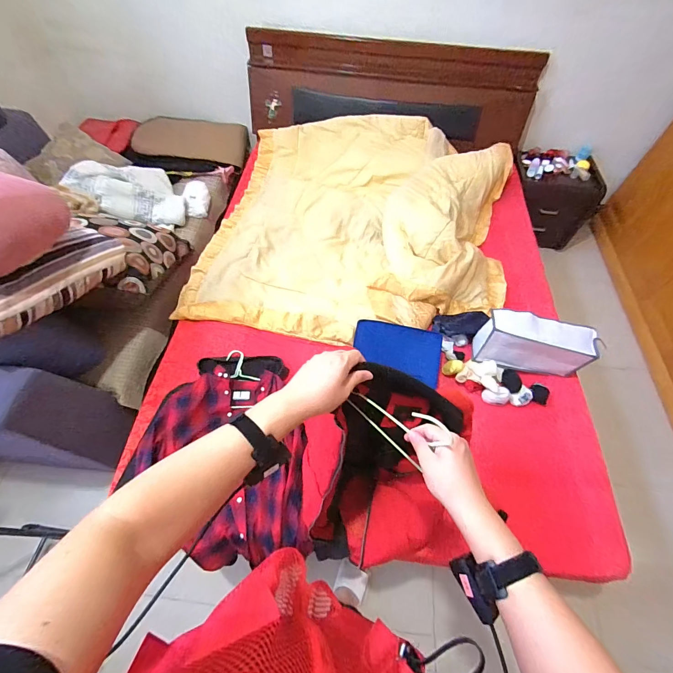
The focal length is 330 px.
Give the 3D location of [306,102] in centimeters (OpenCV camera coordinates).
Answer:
(-18.5, -142.5, 203.4)

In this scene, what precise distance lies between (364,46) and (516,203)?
121.6cm

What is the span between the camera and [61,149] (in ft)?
5.505

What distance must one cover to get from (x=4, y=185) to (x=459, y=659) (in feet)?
6.828

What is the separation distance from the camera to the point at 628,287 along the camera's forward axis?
6.587ft

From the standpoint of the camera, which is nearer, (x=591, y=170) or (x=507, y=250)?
(x=507, y=250)

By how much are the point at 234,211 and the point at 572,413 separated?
5.466 feet

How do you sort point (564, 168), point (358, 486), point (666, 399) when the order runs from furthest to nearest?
point (564, 168)
point (666, 399)
point (358, 486)

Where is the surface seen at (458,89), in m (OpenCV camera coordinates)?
(0.686, -1.394, 1.887)

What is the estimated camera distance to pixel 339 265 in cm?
146.7

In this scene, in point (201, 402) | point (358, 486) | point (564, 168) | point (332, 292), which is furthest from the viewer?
point (564, 168)

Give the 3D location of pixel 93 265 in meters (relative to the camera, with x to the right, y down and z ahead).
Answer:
(-0.731, -0.212, 1.007)

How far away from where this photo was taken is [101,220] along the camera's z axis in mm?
1315

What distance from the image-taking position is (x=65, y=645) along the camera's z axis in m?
0.219

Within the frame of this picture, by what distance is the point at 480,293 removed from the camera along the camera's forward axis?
140.9cm

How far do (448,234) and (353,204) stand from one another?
1.573 feet

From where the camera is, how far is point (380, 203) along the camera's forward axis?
1.637 m

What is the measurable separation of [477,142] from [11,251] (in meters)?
2.203

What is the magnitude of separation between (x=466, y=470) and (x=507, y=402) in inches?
32.29

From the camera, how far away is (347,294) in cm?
137.5

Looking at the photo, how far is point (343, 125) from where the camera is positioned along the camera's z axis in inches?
72.92

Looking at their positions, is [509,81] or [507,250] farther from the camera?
[509,81]

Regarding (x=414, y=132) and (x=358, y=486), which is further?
(x=414, y=132)
